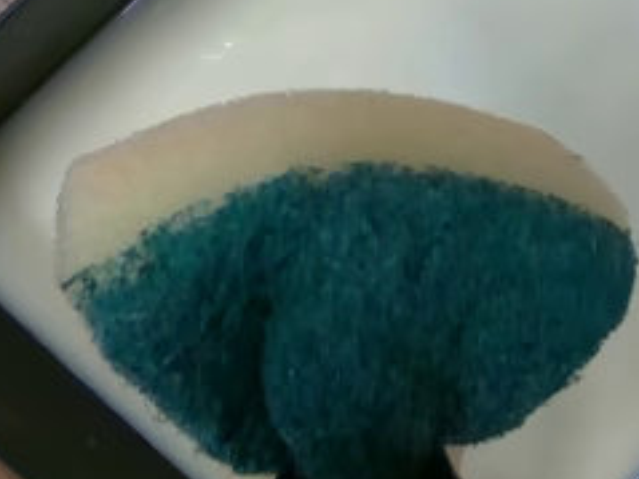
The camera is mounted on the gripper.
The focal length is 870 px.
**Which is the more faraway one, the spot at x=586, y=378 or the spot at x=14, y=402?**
The spot at x=586, y=378

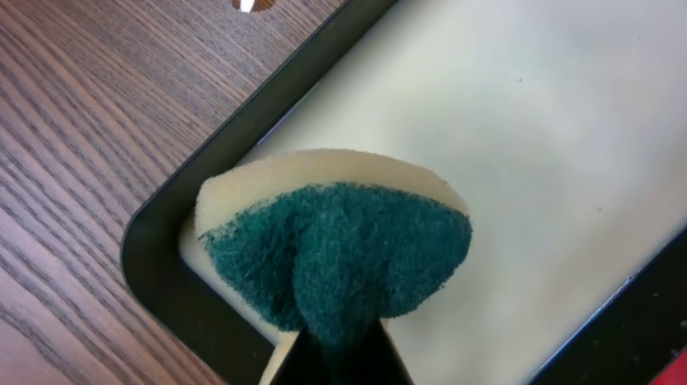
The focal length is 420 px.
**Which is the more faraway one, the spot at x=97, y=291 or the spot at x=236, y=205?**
The spot at x=97, y=291

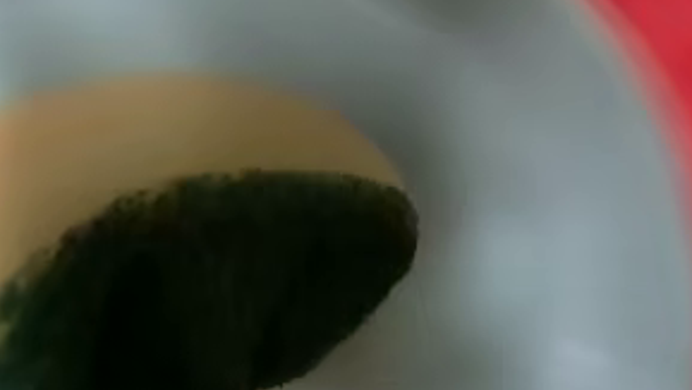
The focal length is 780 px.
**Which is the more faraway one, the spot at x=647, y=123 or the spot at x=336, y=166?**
The spot at x=647, y=123

